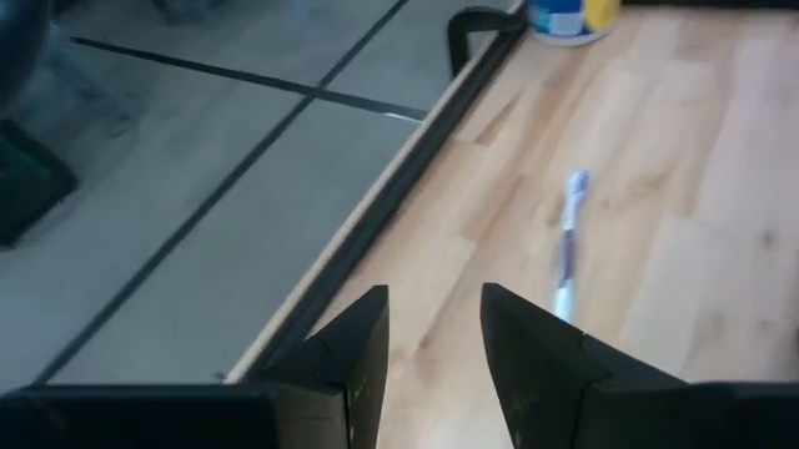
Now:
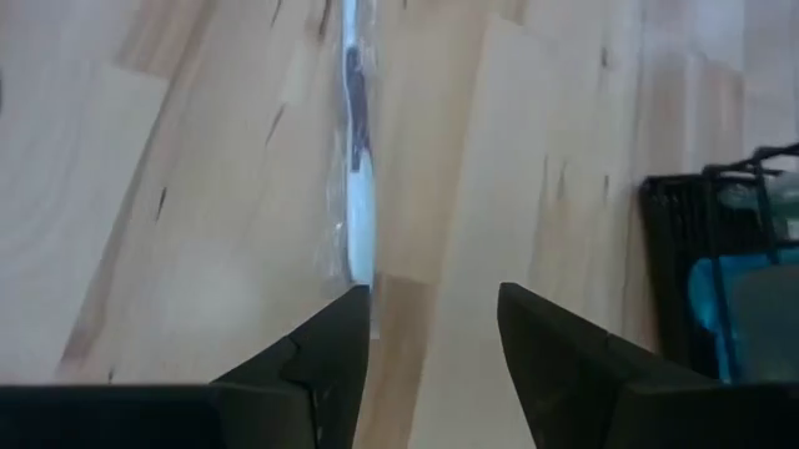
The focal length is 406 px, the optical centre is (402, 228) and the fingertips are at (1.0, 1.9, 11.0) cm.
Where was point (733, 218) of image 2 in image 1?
out of view
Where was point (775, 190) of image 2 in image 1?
out of view
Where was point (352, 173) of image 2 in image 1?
[559, 288]
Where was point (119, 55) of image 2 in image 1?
[460, 232]
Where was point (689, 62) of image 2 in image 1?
out of view
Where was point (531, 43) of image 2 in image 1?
[698, 229]
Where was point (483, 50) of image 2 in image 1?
[658, 233]
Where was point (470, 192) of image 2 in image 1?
[639, 311]
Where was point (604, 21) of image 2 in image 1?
[770, 214]
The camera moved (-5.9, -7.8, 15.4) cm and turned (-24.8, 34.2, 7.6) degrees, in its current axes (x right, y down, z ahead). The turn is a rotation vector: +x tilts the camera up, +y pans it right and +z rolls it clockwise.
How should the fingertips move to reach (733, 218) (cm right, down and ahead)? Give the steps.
Match in image 1: out of view, so can't triangulate
Estimated depth ~ 19.9 cm
Right of the camera ~ 16.5 cm
Down from the camera ~ -0.5 cm
From the fingertips = (right, down, depth) - fingertips = (16.5, -0.5, 19.9) - (1.0, 1.9, 11.0) = (15.5, -2.4, 8.9) cm
Between the fingers? no
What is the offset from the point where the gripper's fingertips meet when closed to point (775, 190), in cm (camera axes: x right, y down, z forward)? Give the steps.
Match in image 1: out of view, so can't triangulate
Estimated depth ~ 19.3 cm
Right of the camera ~ 18.0 cm
Down from the camera ~ -1.8 cm
From the fingertips = (right, down, depth) - fingertips = (18.0, -1.8, 19.3) - (1.0, 1.9, 11.0) = (17.0, -3.7, 8.3) cm
Between the fingers? no
